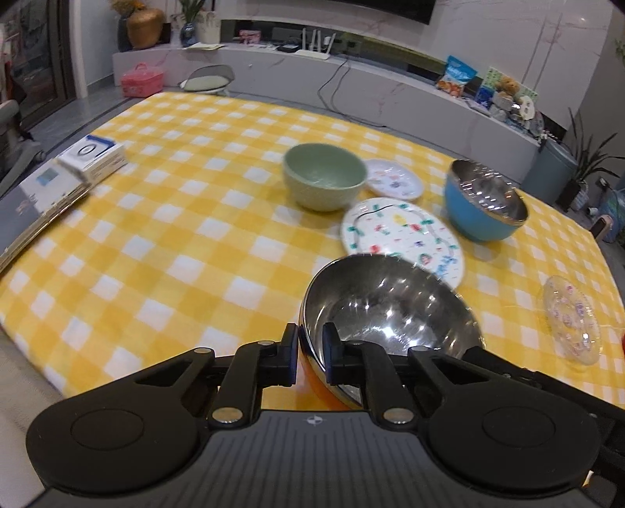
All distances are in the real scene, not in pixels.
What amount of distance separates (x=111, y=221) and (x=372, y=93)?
151.9 centimetres

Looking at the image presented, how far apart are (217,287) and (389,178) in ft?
0.917

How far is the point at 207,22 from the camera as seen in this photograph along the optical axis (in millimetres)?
1355

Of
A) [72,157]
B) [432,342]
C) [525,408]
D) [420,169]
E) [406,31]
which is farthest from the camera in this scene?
[406,31]

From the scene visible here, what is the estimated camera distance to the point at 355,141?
0.459 m

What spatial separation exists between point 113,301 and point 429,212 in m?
0.379

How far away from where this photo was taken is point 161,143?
0.380 meters

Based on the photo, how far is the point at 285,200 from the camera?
32.8 cm

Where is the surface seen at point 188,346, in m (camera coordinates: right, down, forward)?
(-0.096, 0.065, 0.204)

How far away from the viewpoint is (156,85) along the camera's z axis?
145.9cm

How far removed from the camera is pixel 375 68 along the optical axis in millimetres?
1375

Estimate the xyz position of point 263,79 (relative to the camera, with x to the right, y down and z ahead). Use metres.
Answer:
(-0.291, -1.070, 1.463)

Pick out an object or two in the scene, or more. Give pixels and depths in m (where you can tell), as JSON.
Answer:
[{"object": "pale green bowl", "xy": [324, 181]}, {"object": "booklet", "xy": [66, 172]}, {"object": "table", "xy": [164, 242], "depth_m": 0.262}]

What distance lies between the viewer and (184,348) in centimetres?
20.2

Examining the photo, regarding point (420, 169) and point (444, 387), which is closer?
point (444, 387)

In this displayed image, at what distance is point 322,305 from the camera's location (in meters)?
0.173

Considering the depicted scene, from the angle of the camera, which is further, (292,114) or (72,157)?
(292,114)

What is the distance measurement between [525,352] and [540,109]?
1912mm
